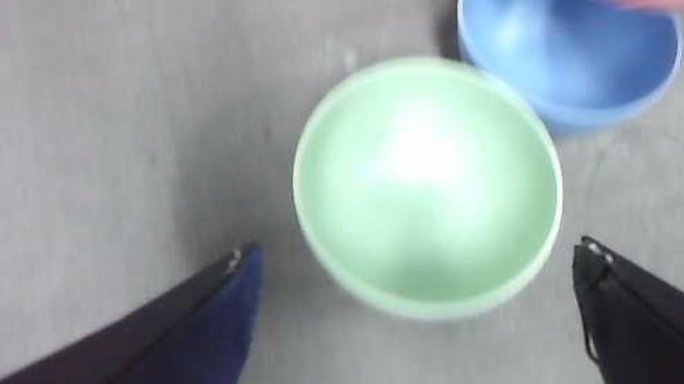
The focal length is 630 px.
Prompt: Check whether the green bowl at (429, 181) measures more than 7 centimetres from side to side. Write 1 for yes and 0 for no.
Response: 1

